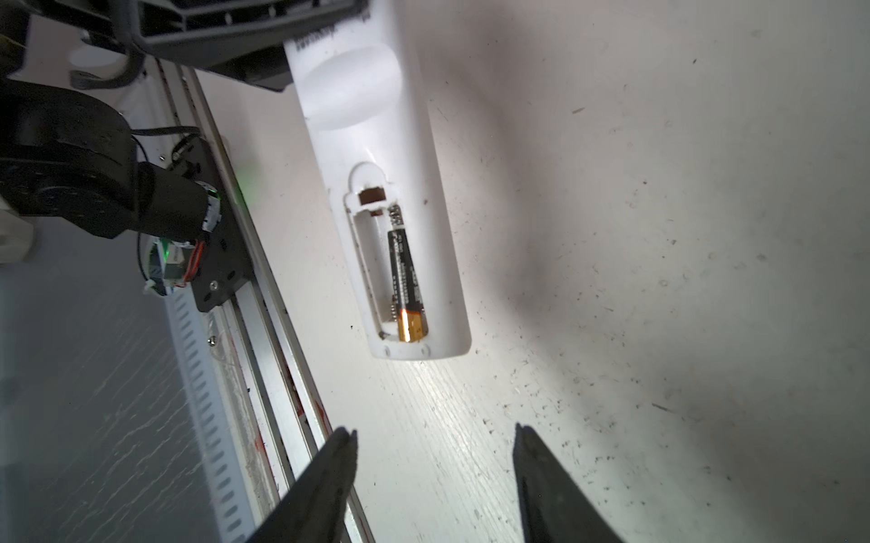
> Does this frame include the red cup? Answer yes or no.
No.
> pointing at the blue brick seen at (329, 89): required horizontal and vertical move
I can't spot any blue brick.
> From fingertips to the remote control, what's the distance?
0.058 m.
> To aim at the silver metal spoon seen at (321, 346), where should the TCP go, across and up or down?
I can't tell, because I don't see any silver metal spoon.
